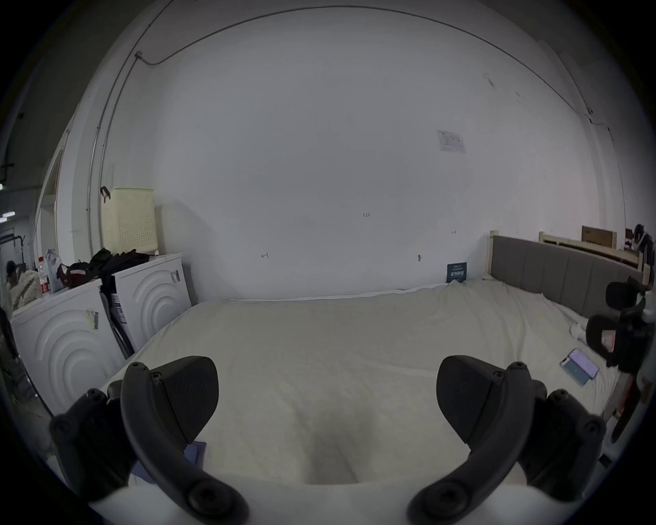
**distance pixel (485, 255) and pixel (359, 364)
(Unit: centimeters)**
I get 128.3 cm.

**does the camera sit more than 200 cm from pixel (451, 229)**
no

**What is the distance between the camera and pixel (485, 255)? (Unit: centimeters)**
Maybe 113.5 cm.

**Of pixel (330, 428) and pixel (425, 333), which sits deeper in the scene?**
Probably pixel (425, 333).

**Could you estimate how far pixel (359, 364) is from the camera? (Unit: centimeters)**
Roughly 52.7 cm.

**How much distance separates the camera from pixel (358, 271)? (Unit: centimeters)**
Around 118.3 cm.

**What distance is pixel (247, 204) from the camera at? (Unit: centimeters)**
That's 112.3 cm.

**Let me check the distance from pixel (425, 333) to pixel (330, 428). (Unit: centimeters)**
48.8 cm or so.

